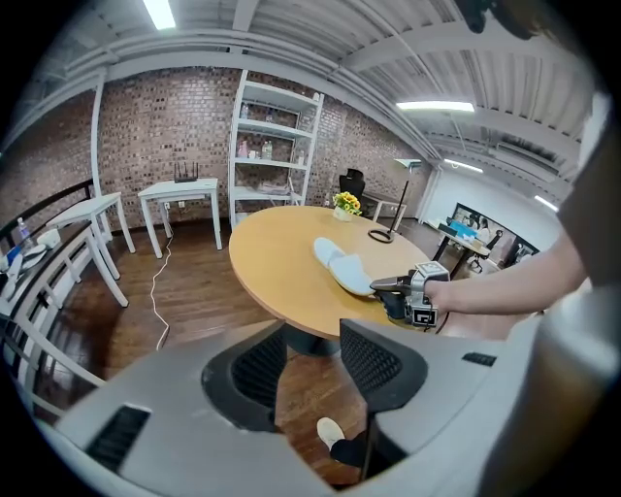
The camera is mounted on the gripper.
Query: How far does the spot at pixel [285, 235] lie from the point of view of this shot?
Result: Maybe 65.2cm.
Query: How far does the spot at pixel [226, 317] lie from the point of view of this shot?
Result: Maybe 96.6cm.
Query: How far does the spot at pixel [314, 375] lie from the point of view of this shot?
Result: Maybe 78.4cm.
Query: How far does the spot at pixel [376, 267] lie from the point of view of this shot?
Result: Maybe 56.2cm.
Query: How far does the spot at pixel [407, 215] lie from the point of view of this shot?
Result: Maybe 596.2cm.
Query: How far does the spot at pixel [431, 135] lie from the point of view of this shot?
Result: Maybe 327.0cm.
